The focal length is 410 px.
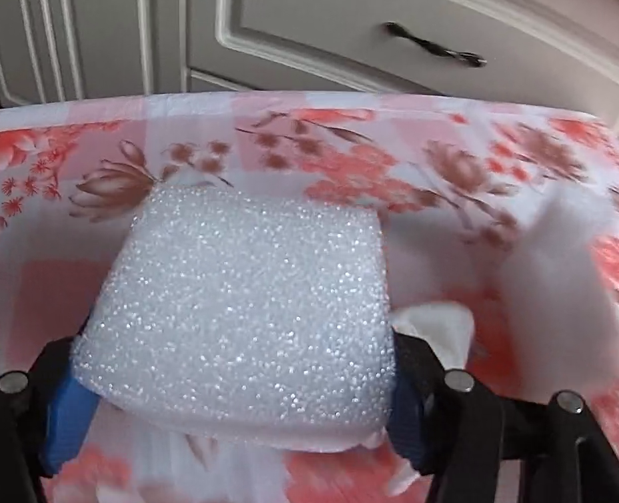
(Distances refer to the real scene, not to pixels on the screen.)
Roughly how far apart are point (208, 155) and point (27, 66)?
0.91 m

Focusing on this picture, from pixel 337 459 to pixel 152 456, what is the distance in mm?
66

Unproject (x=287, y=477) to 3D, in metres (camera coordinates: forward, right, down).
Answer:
(0.133, -0.004, 0.082)

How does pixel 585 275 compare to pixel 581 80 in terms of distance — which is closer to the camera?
pixel 585 275

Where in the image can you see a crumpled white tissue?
(435,327)

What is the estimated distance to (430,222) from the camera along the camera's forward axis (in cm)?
22.7

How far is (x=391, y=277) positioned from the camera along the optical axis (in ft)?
0.65

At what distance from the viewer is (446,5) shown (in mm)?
401

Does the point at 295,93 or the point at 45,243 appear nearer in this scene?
the point at 45,243

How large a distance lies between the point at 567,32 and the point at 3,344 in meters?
0.57

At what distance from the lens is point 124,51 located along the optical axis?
631 mm

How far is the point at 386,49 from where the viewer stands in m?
0.47

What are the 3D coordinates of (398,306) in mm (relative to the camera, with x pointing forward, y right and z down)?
(188, 42, 26)

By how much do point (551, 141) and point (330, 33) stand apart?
315 millimetres

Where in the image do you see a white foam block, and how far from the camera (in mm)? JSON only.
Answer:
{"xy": [245, 313], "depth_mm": 95}

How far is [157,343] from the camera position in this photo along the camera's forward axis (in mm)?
86

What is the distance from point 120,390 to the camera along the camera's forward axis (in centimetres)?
7.9

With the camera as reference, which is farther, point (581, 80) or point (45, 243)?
point (581, 80)

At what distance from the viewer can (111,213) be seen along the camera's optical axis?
0.19 m
